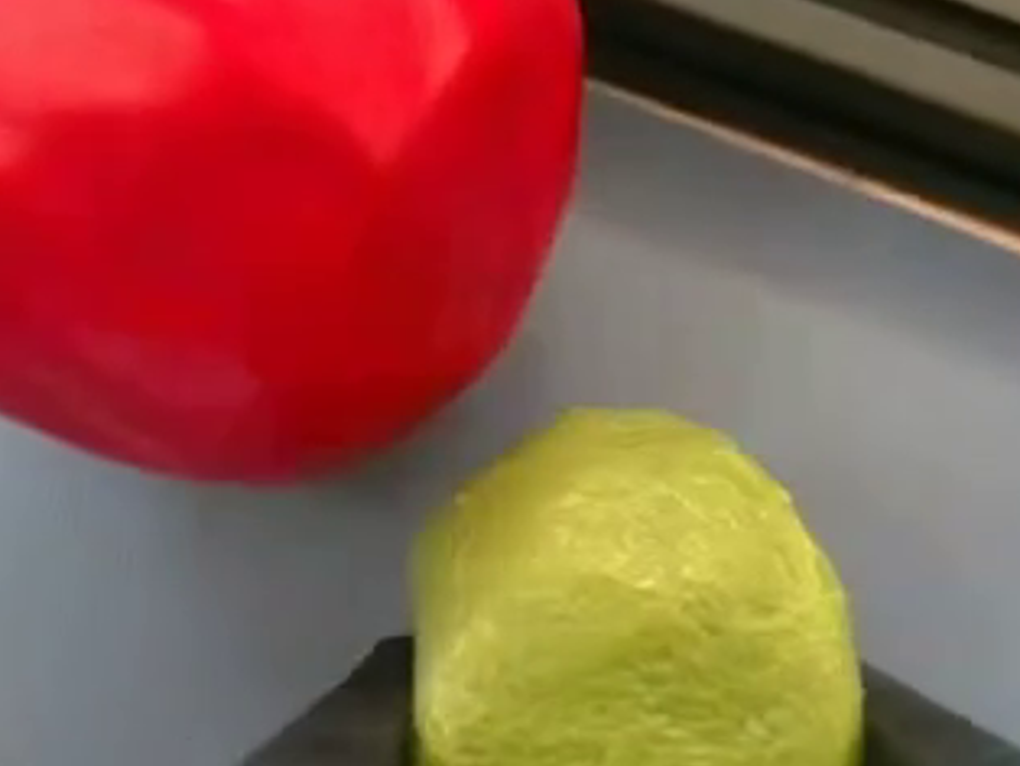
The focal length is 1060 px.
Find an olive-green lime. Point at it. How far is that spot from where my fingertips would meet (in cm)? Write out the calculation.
Where the fingertips would meet: at (610, 687), depth ≈ 11.0 cm
Olive-green lime: at (638, 654), depth ≈ 8.2 cm
Ahead = object depth - fingertip depth = 8.2 - 11.0 = -2.8 cm
Right of the fingertips ≈ 0.0 cm
Down from the fingertips ≈ -0.7 cm
Distance = sqrt(ahead^2 + right^2 + down^2) = sqrt((-2.8)^2 + 0.0^2 + (-0.7)^2) = 2.9 cm
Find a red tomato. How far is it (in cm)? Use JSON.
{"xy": [190, 124], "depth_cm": 7.8}
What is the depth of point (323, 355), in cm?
9.3
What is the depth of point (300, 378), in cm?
9.4
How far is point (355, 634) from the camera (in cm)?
13.7
